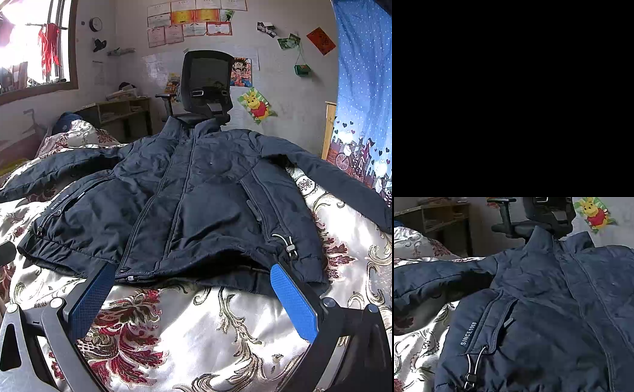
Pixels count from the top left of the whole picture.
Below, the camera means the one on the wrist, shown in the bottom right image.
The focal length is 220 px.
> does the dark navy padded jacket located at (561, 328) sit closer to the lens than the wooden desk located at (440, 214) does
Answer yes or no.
Yes.
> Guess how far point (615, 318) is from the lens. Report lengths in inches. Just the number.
12.5
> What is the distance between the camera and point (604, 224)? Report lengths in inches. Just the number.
78.3
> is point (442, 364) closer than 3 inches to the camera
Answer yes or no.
No.
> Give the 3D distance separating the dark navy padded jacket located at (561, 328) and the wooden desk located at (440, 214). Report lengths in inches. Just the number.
54.8
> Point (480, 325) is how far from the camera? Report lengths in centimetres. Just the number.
22.4
